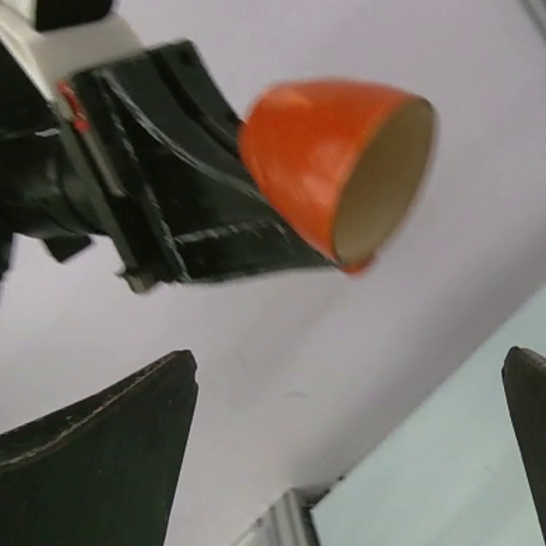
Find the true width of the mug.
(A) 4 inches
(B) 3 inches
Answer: B
